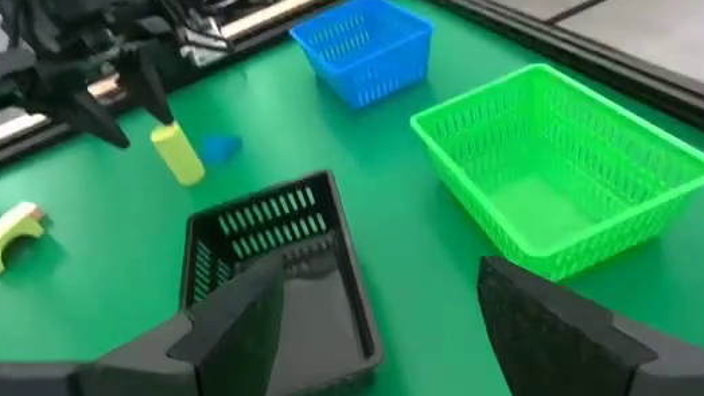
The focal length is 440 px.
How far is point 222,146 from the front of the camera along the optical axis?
45.2cm

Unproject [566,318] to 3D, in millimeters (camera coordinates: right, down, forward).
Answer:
(35, 20, 72)

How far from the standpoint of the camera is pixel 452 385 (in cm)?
23.7

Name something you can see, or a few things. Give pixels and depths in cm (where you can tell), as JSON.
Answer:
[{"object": "green tray", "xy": [566, 169], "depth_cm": 32.1}, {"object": "mesh tray", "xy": [322, 307]}]

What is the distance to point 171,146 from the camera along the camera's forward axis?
410 mm

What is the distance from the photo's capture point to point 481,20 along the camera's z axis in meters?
0.504

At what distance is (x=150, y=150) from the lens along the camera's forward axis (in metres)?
0.498

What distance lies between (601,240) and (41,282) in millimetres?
446

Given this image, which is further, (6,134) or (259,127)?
(6,134)

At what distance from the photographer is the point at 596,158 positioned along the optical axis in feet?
0.989

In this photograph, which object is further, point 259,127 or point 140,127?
point 140,127

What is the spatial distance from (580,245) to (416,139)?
18.9 centimetres

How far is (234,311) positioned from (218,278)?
25.5 cm

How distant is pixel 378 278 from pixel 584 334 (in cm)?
23.7

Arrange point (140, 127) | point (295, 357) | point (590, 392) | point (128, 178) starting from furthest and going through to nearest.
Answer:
point (140, 127)
point (128, 178)
point (295, 357)
point (590, 392)

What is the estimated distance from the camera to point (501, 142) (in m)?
0.345

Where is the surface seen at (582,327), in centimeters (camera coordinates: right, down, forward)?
(3.6, 2.0, 6.8)

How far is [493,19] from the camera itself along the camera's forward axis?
0.488 metres
